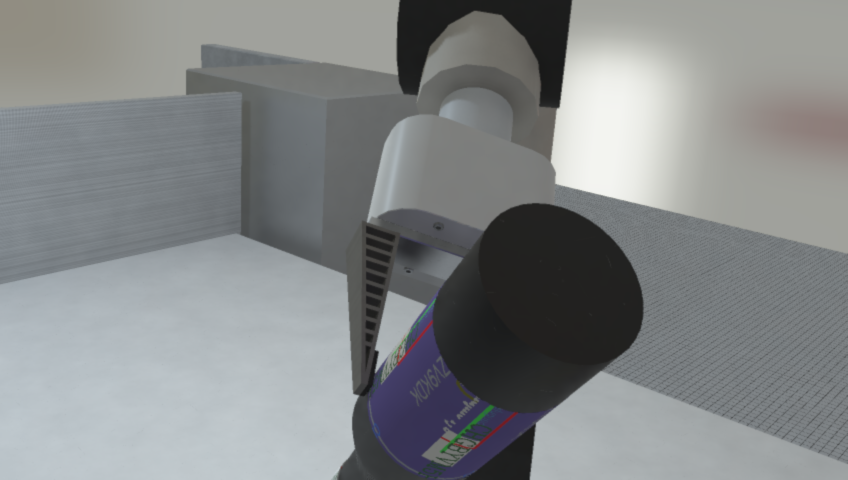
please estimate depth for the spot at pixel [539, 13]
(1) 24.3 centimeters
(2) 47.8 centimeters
(2) 47.8 centimeters
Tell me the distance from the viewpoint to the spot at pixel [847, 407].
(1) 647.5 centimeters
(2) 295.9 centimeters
(2) 295.9 centimeters
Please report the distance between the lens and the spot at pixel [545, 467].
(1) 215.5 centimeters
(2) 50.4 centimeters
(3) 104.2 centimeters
(3) 104.2 centimeters
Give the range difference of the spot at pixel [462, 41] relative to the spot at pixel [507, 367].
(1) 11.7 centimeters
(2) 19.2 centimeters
(2) 19.2 centimeters
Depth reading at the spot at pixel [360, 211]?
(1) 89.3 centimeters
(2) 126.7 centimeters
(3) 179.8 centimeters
(3) 179.8 centimeters
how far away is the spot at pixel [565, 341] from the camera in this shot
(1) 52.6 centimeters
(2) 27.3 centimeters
(2) 27.3 centimeters
